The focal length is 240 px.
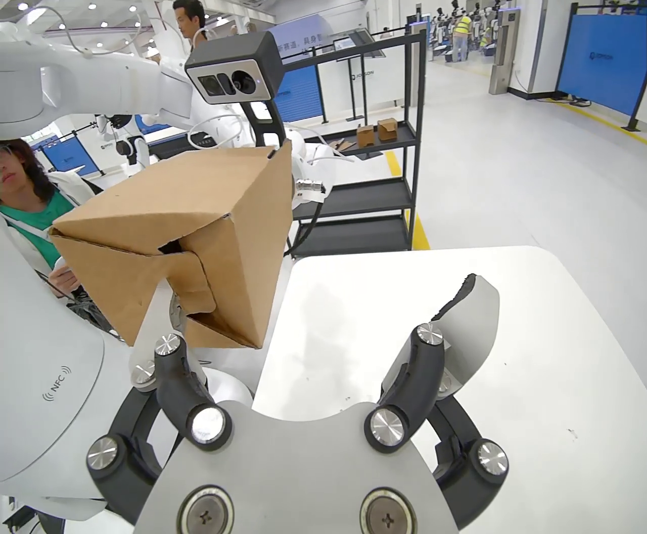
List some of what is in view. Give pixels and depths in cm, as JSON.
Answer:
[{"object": "table", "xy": [405, 303], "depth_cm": 48.5}]

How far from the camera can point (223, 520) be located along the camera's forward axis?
4.6cm

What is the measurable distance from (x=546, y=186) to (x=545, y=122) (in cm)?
149.2

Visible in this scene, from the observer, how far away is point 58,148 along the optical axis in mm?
3587

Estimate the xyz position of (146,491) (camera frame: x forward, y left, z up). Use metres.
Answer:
(0.057, 0.037, -0.054)

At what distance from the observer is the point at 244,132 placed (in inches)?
13.02

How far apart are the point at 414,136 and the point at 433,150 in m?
1.78

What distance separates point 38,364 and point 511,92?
5132 mm

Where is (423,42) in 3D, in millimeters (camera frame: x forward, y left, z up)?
(823, -454, 838)

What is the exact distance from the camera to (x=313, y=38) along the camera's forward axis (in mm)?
3598

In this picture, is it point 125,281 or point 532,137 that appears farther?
point 532,137

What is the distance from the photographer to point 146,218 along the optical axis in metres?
0.10

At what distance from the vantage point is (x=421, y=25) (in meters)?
2.74

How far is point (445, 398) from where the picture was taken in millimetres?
80

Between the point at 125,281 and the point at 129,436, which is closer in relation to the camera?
the point at 129,436

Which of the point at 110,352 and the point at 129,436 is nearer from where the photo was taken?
the point at 129,436

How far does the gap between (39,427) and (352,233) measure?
139.1 centimetres

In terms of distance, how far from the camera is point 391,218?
147.4 cm
